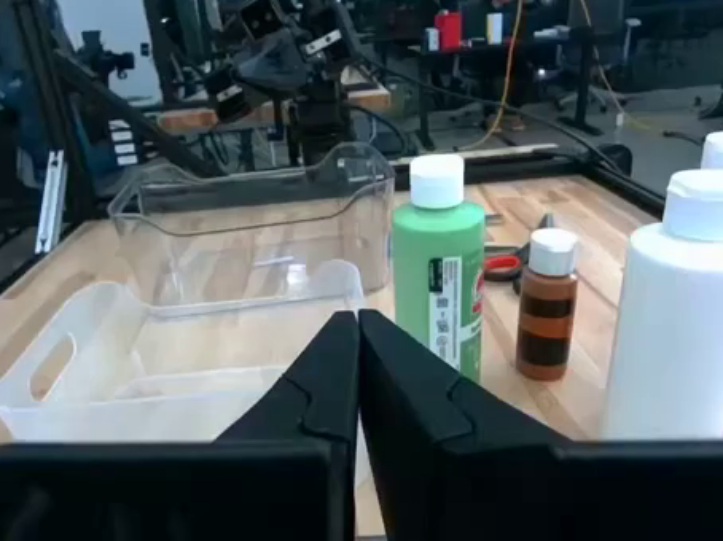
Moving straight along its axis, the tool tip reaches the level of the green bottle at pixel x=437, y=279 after 143 mm.
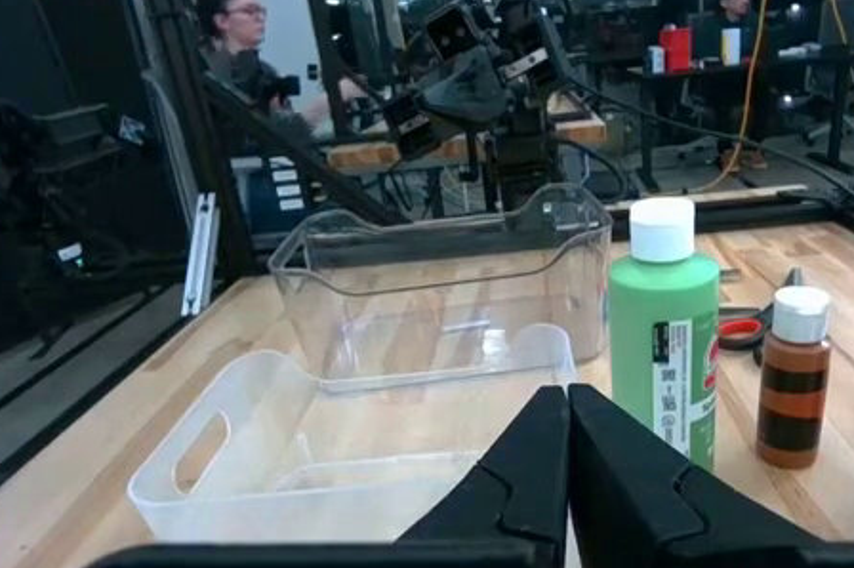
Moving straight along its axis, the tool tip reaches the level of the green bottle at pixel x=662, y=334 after 145 mm.
